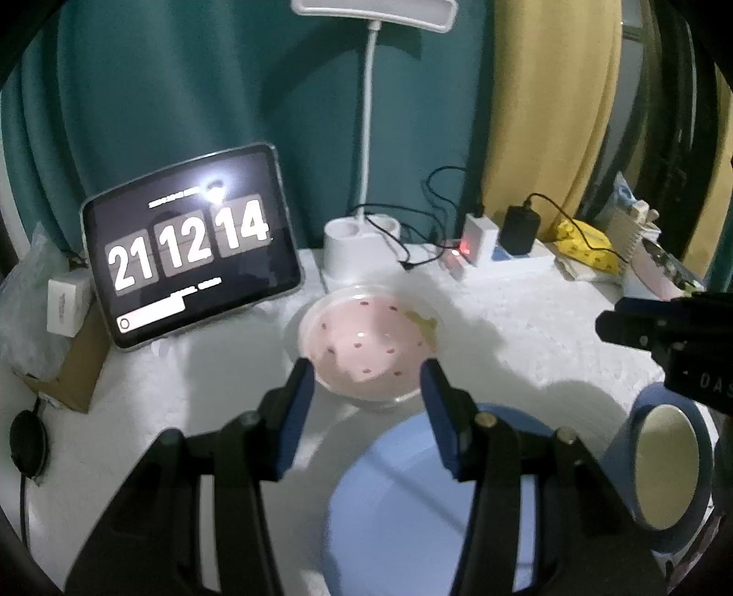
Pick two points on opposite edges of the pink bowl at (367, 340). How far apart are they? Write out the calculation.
Physical span ~ 10.4 cm
Edge pixels: (351, 397), (384, 287)
Span in pixels = sqrt((384 - 351)**2 + (397 - 287)**2) = 115 px
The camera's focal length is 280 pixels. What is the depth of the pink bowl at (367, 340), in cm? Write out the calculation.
Depth = focal length * physical span / span in pixels = 280 * 10.4 / 115 = 25.3 cm
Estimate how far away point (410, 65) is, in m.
0.225
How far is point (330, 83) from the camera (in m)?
0.233
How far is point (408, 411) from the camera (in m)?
0.224
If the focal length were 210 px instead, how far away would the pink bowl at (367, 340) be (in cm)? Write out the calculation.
Depth = focal length * physical span / span in pixels = 210 * 10.4 / 115 = 19.0 cm
